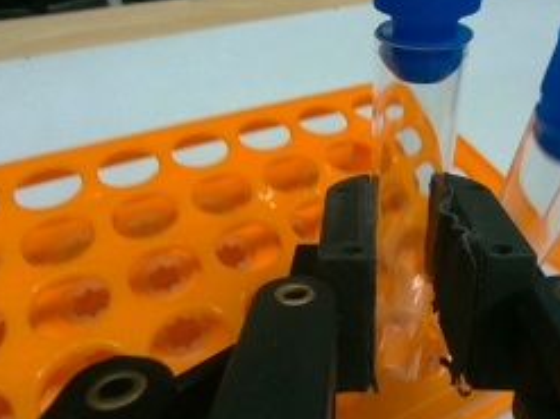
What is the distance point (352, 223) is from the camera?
0.082 meters

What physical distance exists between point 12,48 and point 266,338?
0.349 m

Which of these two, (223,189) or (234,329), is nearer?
(234,329)

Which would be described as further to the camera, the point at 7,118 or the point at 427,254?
the point at 7,118

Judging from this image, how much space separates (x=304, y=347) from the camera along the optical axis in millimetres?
61

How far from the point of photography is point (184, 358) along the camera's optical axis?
12.2 centimetres

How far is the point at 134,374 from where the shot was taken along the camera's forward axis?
66mm

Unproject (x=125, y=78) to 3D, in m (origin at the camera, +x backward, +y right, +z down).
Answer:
(-0.286, -0.084, -0.073)

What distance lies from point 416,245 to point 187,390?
41 millimetres

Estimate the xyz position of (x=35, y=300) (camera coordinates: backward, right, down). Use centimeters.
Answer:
(-13.1, -5.9, 2.2)

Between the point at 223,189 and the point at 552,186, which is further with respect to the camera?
the point at 223,189

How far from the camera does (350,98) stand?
0.616 ft

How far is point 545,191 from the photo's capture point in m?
0.083

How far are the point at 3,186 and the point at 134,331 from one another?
6.8 centimetres

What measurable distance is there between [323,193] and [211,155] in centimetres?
4.4

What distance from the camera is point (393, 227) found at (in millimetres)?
78

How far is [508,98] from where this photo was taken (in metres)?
0.275

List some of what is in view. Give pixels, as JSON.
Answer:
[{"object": "clear tube", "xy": [413, 146]}]
